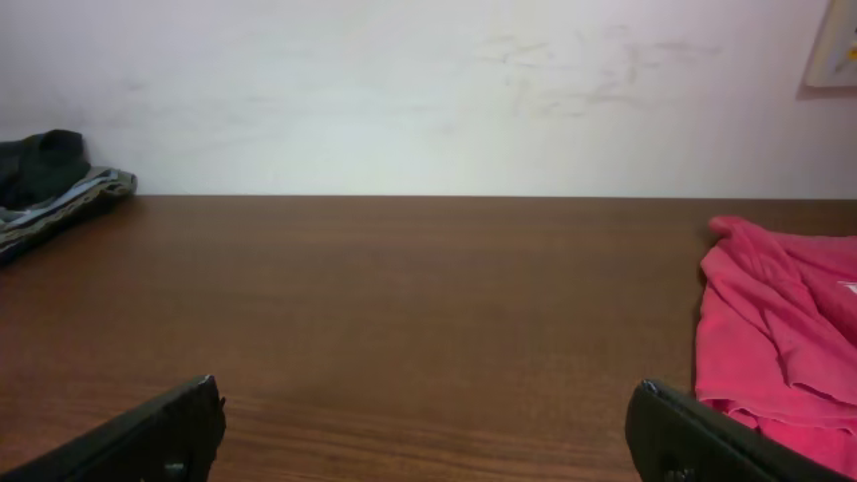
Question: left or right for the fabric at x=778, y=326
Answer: Right

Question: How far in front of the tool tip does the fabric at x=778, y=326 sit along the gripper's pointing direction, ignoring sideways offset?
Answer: About 21.1 cm

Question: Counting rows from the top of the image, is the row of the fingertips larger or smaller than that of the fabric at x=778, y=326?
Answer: Larger

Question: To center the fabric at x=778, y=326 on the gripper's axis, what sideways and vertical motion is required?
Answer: Right: 27.8 cm and down: 13.2 cm

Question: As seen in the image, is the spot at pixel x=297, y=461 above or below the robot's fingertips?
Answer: Below

